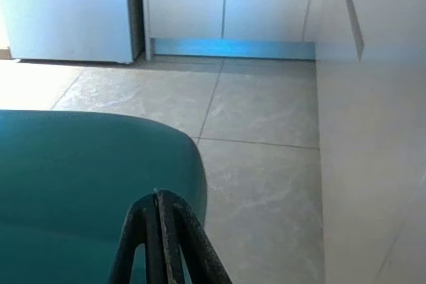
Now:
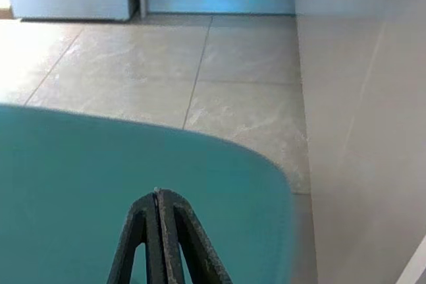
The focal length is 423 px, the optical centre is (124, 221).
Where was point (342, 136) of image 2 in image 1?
[362, 267]
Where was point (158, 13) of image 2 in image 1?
[165, 55]
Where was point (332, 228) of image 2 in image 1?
out of view
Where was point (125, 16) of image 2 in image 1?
[128, 60]
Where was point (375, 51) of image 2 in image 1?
[409, 179]
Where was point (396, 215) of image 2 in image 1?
out of view
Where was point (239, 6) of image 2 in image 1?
[253, 50]
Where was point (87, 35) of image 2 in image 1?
[87, 79]
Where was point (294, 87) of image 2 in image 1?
[311, 150]
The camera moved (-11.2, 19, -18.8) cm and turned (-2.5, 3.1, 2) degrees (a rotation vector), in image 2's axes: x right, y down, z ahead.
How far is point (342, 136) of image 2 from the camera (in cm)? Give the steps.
Match in image 1: (362, 267)
Lens distortion: small
Corrected for the turn = (362, 267) rotated by (2.5, -3.1, -2) degrees = (333, 240)
Parallax in y = 240 - 136 = 104 px
Pixels from centre = 240 - 221 = 19 px
Depth = (focal length * move down - pixels from centre * move ahead) / parallax = (423 * 19 - 19 * (-18.8)) / 104 = (8037 - (-357.2)) / 104 = 8394.2 / 104 = 80.7 cm
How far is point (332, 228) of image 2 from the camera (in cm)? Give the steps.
Match in image 1: out of view, so can't triangulate
Depth by eye ≈ 79.8 cm
